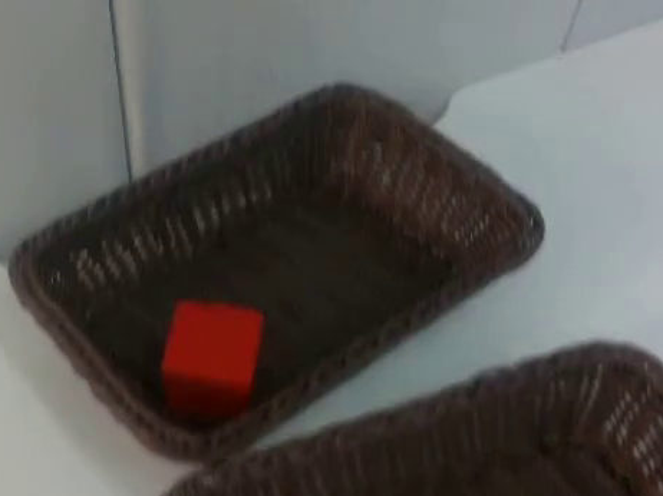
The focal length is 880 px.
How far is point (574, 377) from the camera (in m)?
0.484
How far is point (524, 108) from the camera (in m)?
0.712
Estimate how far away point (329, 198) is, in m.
0.625
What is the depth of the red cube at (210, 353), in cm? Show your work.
Real size ~ 6.6 cm
Edges: (199, 418), (220, 303)
Size in the image = sqrt((220 - 199)**2 + (418 - 303)**2) = 117 px
Distance from the camera = focal length * real size / size in the image = 880 * 6.6 / 117 = 49.6 cm
